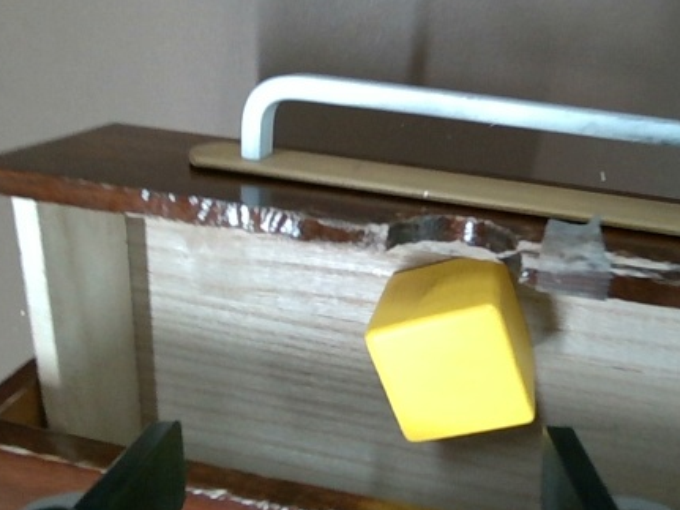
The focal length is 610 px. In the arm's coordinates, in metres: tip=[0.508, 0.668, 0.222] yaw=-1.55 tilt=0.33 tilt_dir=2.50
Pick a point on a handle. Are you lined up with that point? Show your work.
Handle: pixel (485, 114)
Spot straight below the gripper: (410, 328)
Offset right in the picture ≈ 0.022 m
Offset up in the picture ≈ 0.073 m
Picture right, in the arm's axes = (cos(yaw), sin(yaw)) = (cos(-1.55), sin(-1.55)) = (0.021, -1.000)
Picture up, in the arm's axes = (-sin(yaw), cos(yaw)) = (1.000, 0.021)
Move = offset right × picture right + offset up × picture up = 0.022 × (0.021, -1.000) + 0.073 × (1.000, 0.021) = (0.073, -0.020) m
New position = tip + move = (0.508, 0.668) + (0.073, -0.020) = (0.581, 0.648) m
Length of the move = √(0.073² + (-0.020)²) = 0.076 m
Lined up (within 0.02 m)? 0.076 ≥ 0.02, so no
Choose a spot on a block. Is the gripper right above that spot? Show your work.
Block: pixel (452, 351)
Spot straight below the gripper: (410, 328)
Offset right in the picture ≈ 0.015 m
Offset up in the picture ≈ -0.007 m
Picture right, in the arm's axes = (cos(yaw), sin(yaw)) = (cos(-1.55), sin(-1.55)) = (0.021, -1.000)
Picture up, in the arm's axes = (-sin(yaw), cos(yaw)) = (1.000, 0.021)
Move = offset right × picture right + offset up × picture up = 0.015 × (0.021, -1.000) + (-0.007) × (1.000, 0.021) = (-0.007, -0.015) m
New position = tip + move = (0.508, 0.668) + (-0.007, -0.015) = (0.501, 0.653) m
Length of the move = √((-0.007)² + (-0.015)²) = 0.017 m
Lined up (within 0.02 m)? 0.017 < 0.02, so yes
